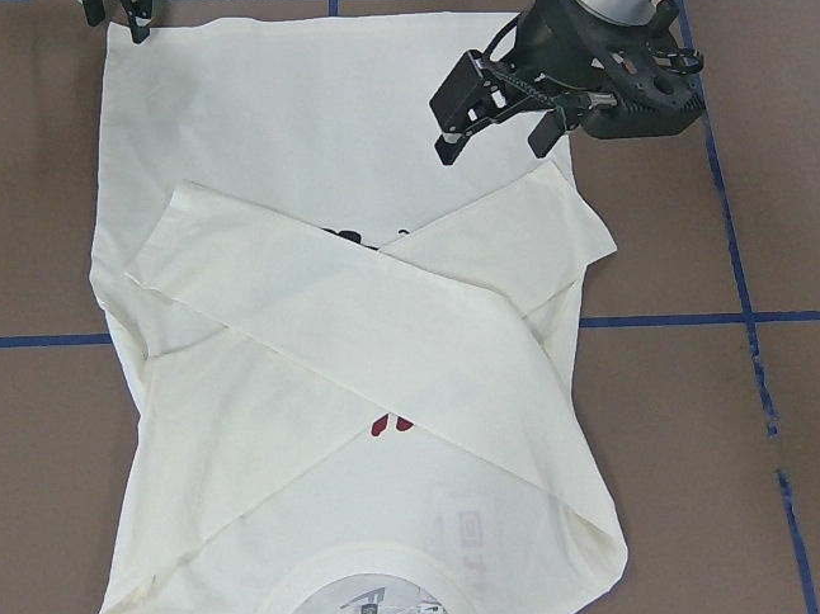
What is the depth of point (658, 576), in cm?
75.5
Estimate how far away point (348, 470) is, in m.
0.78
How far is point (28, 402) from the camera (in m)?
0.79
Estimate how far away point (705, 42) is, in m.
1.00
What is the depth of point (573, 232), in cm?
87.9
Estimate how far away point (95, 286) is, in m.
0.84
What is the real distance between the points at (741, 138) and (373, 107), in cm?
40.0
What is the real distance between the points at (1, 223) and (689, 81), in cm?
66.1
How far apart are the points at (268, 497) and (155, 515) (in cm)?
9.6
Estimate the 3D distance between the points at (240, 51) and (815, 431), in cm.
69.0
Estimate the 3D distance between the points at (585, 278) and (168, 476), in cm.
43.1
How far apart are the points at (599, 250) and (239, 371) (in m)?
0.37
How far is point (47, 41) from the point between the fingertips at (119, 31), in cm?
8.9
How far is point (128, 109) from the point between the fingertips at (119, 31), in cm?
9.0
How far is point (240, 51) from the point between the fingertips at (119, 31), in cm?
13.0
